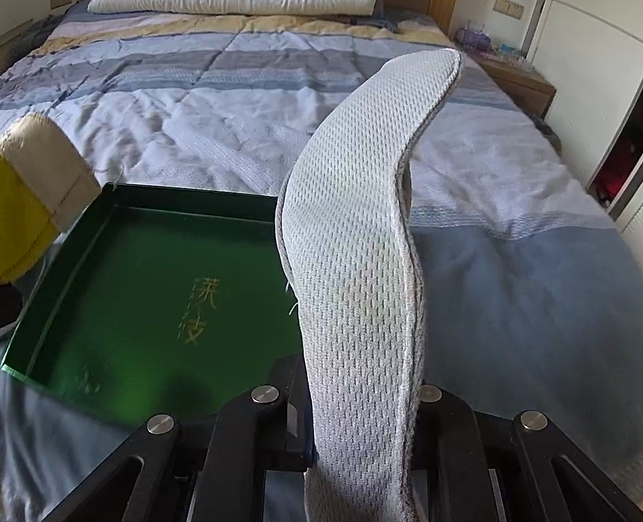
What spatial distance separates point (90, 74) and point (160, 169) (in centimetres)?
54.3

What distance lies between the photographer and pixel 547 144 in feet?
1.63

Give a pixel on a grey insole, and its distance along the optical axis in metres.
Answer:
(355,249), 0.092 metres

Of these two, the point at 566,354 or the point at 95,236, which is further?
the point at 95,236

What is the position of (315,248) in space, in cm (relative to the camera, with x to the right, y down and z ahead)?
(-0.2, -0.4, 9.8)

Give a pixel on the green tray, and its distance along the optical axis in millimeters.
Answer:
(153,299), 266 millimeters

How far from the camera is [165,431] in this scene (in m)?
0.07

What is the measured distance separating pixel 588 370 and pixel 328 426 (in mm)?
303

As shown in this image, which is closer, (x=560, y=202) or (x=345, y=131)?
(x=345, y=131)

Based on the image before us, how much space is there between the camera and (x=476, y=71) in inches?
28.57

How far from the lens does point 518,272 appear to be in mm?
311

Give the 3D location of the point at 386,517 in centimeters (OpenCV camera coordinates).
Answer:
(1.5, 6.3, 6.6)

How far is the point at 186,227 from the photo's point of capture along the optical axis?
1.041 ft

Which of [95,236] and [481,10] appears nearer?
[95,236]

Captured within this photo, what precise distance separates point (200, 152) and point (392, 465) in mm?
407

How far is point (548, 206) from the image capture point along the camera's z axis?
0.37 metres

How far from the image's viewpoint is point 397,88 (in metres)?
0.11

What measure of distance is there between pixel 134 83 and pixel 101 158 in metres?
0.29

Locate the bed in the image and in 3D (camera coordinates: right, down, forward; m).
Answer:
(238, 120), at (-0.117, -0.193, 0.444)

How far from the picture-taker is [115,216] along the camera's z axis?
316 mm
